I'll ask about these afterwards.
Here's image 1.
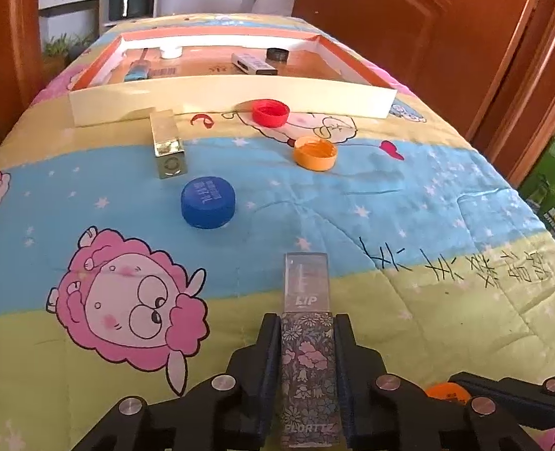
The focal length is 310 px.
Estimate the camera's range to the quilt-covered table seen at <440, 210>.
20.0 centimeters
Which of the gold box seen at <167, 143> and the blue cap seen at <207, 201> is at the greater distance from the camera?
the gold box
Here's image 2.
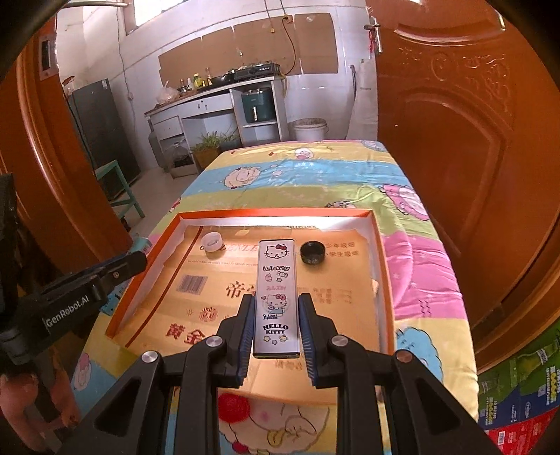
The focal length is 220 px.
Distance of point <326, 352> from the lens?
7.4 centimeters
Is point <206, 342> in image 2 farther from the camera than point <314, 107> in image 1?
no
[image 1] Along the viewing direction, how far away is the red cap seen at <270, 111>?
25.3 centimeters
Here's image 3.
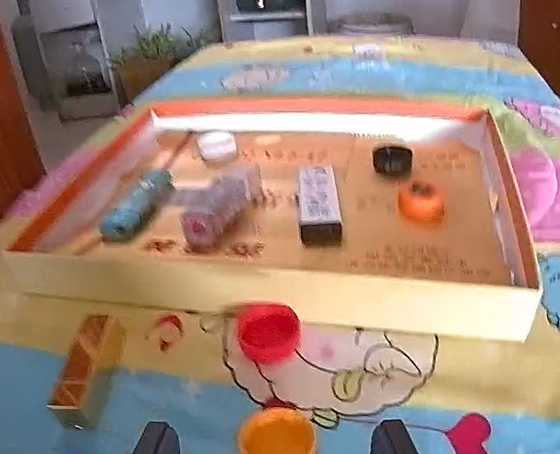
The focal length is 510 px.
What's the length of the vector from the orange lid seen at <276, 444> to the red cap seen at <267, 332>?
6.4 centimeters
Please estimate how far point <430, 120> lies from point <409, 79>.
16.7 centimeters
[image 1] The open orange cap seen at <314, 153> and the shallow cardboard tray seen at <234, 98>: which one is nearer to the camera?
the open orange cap
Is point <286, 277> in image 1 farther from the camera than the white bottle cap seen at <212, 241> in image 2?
no
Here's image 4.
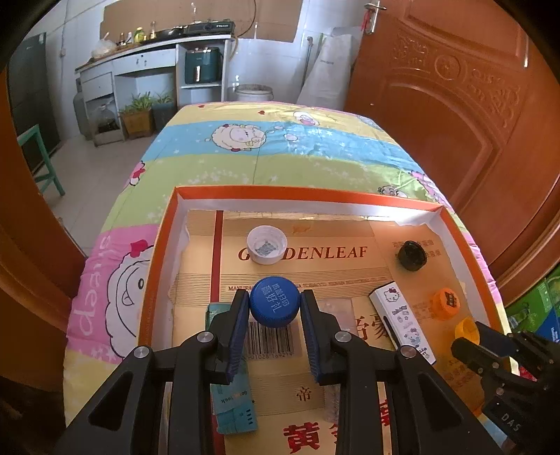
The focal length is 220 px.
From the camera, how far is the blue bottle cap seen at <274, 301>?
11.8 centimeters
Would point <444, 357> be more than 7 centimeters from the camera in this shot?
yes
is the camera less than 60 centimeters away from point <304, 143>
yes
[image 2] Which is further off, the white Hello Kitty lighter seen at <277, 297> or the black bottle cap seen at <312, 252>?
the black bottle cap
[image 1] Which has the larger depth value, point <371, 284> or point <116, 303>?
point <371, 284>
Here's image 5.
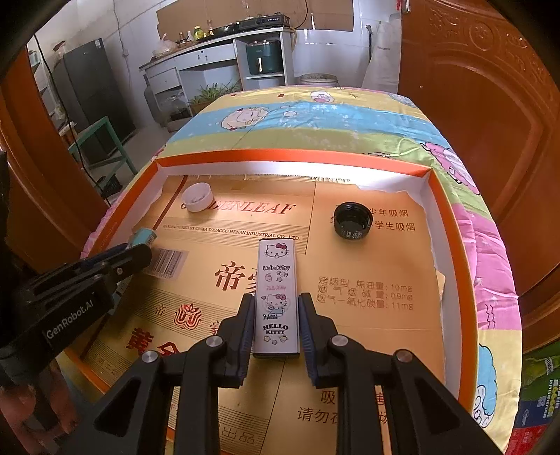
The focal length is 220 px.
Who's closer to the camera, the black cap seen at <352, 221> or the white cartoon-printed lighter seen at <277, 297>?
the white cartoon-printed lighter
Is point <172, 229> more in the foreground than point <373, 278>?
no
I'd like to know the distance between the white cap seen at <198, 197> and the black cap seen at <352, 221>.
14.1 centimeters
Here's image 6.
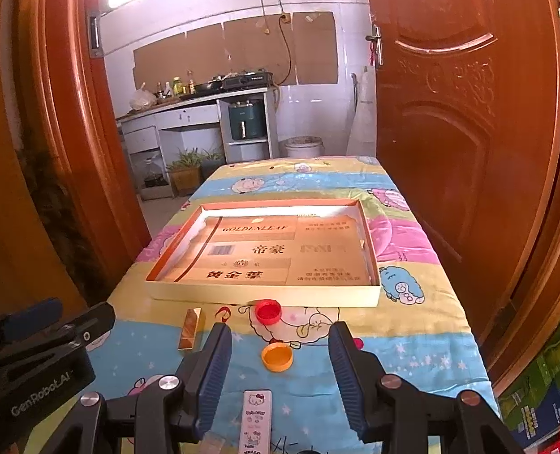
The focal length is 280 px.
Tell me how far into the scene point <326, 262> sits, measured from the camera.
37.4 centimeters
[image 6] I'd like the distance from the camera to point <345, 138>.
220.8 centimeters
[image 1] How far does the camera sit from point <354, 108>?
27.7 centimeters
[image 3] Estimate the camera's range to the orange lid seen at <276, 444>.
18.8 centimeters
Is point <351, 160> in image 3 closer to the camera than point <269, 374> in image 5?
no
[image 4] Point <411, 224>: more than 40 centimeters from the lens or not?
no
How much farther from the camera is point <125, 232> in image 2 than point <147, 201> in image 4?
12.3 centimeters
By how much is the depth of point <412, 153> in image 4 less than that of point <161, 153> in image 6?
138.2 centimeters
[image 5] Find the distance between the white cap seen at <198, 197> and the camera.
19.1 centimeters
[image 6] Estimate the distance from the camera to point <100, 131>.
35.3 centimeters
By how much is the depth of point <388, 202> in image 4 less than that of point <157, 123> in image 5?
169.9 centimeters
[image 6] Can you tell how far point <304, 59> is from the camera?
192.9 centimeters
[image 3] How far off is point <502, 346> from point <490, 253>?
6.6 centimeters
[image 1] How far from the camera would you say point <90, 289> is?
12.5 centimeters
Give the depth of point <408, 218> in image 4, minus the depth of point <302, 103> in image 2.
-145.8 centimeters
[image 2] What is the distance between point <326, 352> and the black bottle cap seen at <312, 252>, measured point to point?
18.0 centimeters
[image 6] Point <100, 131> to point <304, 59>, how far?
204.1 centimeters
